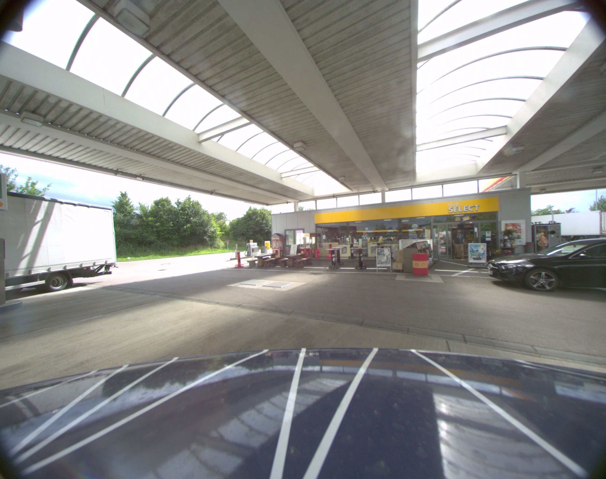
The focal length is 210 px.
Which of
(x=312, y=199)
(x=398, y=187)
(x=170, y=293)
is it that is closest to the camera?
(x=170, y=293)

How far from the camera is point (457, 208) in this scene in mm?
12874

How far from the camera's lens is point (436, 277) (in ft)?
29.3

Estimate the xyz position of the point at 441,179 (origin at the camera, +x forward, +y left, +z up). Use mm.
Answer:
(12783, -8239, 3746)

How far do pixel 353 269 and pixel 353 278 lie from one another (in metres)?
2.62

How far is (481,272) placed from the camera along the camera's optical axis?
32.3ft

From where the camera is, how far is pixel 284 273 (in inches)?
471

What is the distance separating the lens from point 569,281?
5712 millimetres

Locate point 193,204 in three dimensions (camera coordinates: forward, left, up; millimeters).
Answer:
(32328, 16824, 5652)

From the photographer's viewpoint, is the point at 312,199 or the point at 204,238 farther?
the point at 204,238

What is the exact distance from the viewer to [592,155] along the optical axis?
30.5ft

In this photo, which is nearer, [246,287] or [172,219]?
[246,287]

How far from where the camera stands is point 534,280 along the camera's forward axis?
6.18m

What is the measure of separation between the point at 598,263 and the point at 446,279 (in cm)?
367

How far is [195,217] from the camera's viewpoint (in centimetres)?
3190

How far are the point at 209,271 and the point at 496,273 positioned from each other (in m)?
14.5

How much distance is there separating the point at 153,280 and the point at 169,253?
19313mm

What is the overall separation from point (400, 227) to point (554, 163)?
1218 cm

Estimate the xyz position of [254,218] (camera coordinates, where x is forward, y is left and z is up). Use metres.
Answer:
(42.09, 9.80, 4.64)

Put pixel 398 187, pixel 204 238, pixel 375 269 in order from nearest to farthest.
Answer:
pixel 375 269, pixel 398 187, pixel 204 238

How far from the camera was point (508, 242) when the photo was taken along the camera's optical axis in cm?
1149

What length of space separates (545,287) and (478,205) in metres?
8.22

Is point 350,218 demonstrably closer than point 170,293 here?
No
